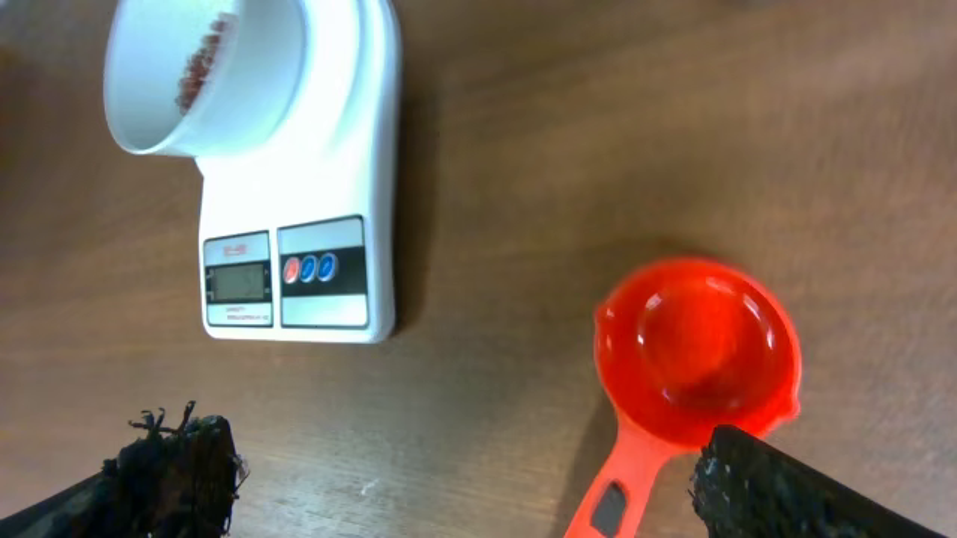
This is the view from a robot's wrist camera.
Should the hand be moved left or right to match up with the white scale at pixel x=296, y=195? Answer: left
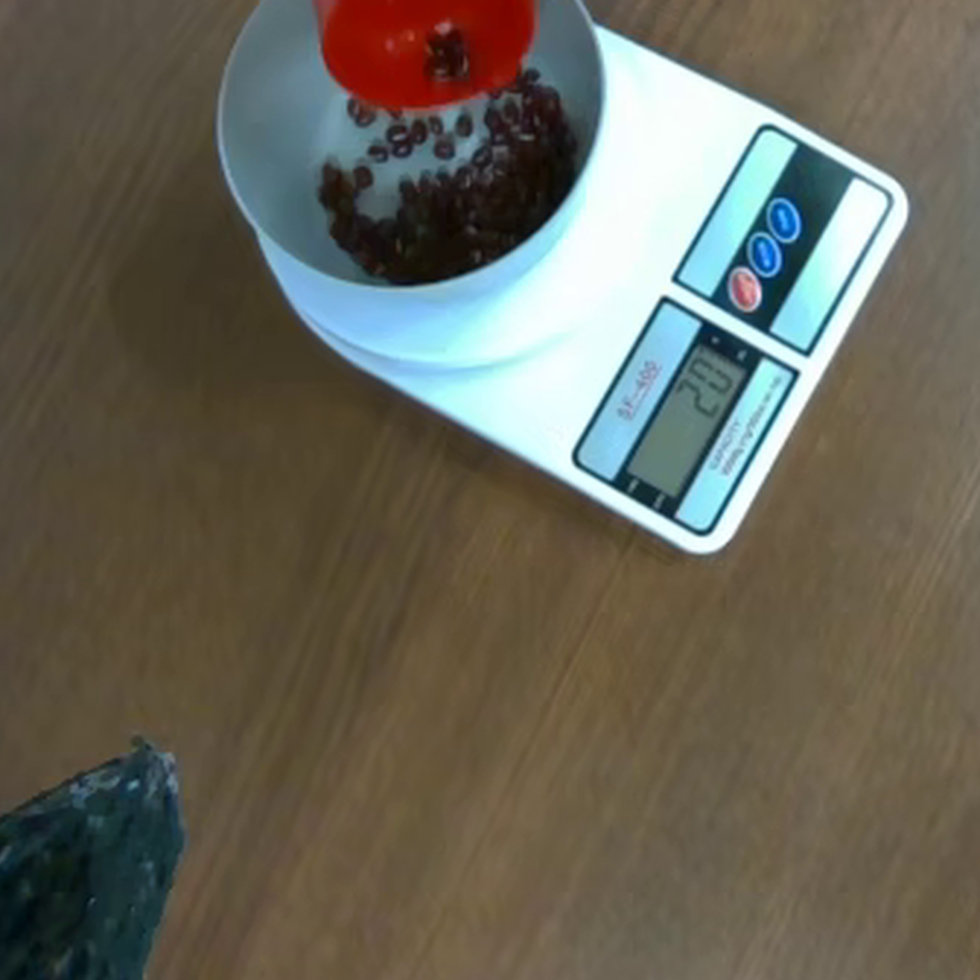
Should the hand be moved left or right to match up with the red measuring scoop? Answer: left
